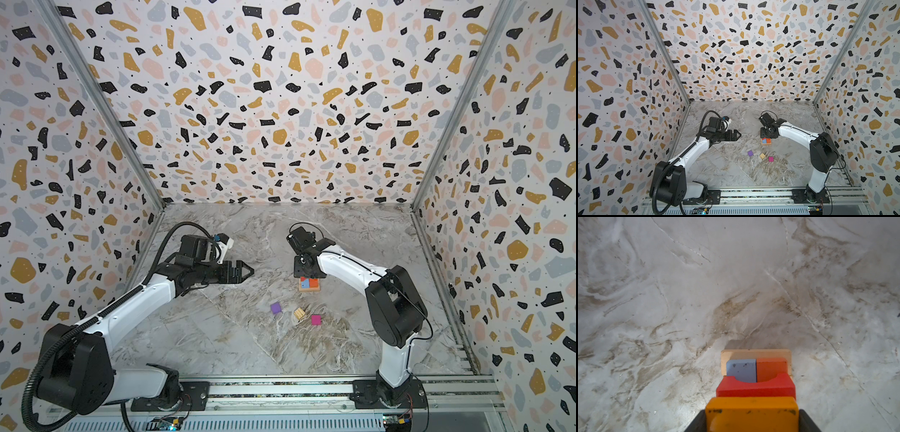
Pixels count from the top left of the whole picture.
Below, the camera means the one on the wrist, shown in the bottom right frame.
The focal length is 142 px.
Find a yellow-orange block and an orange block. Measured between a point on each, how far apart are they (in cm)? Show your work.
Yellow-orange block: at (752, 427), depth ≈ 8.5 cm
Orange block: at (771, 367), depth ≈ 13.3 cm
Gap across the image ≈ 2.9 cm
Depth gap = 13.3 - 8.5 = 4.8 cm
Total distance = √(gap across the image² + depth gap²) = √(2.9² + 4.8²) = 5.6 cm
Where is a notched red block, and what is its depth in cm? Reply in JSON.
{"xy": [756, 388], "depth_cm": 10.5}
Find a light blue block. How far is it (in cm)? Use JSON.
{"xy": [741, 369], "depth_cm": 13.5}
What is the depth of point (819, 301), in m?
0.157
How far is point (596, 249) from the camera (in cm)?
16.6
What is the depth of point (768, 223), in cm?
15.5
